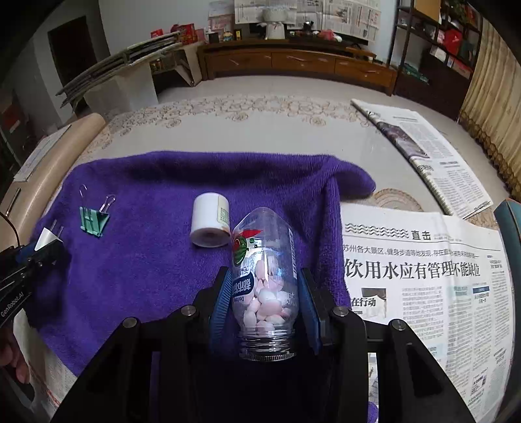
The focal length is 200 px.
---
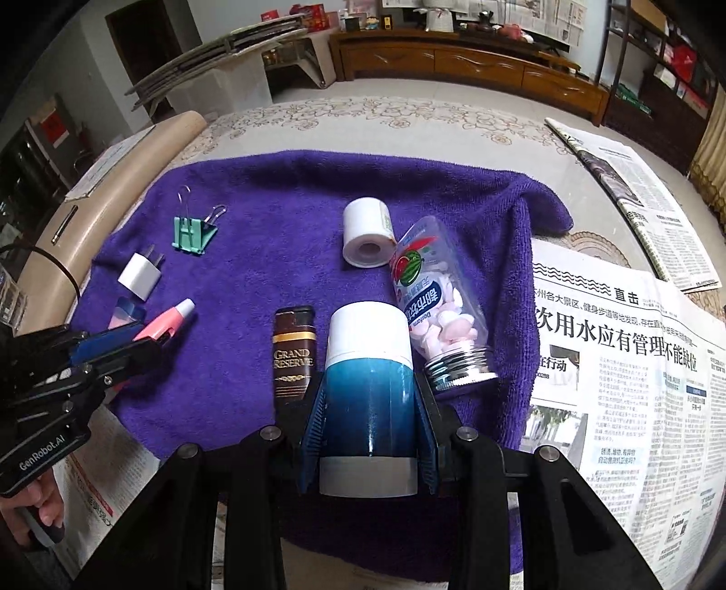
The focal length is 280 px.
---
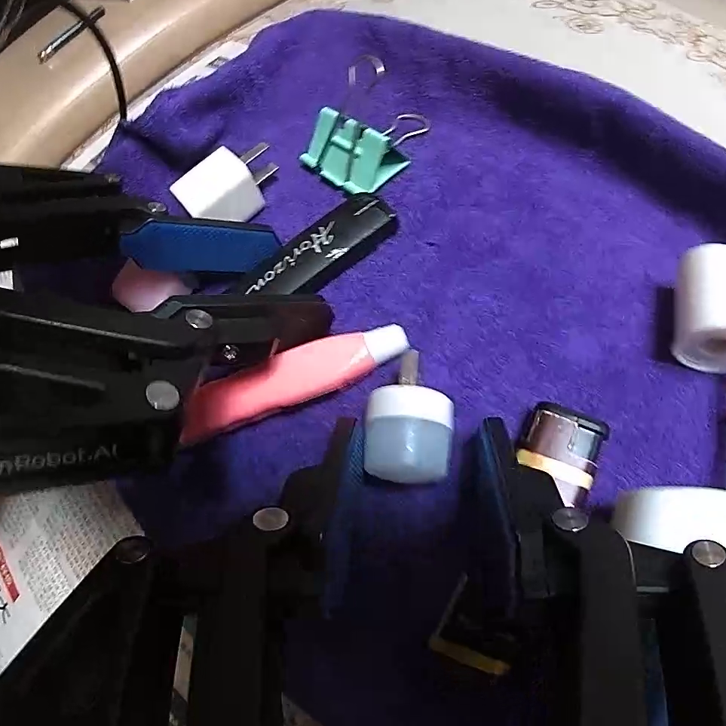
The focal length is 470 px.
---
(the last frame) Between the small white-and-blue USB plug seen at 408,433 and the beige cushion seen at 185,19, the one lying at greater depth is the beige cushion.
